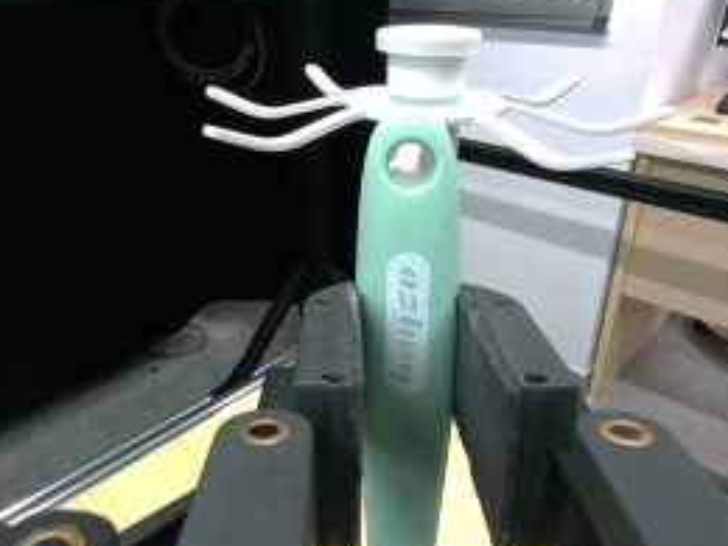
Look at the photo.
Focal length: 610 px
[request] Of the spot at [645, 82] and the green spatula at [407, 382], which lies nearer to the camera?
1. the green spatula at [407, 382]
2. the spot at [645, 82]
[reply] 1
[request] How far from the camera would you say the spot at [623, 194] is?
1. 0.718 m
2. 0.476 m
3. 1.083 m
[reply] 3
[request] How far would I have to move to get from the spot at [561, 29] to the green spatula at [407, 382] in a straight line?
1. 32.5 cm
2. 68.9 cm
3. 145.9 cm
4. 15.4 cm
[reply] 3
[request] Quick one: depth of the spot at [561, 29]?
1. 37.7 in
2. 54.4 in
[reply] 2
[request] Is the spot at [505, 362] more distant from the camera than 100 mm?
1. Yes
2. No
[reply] 2
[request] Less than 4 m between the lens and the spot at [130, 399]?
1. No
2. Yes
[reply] 2
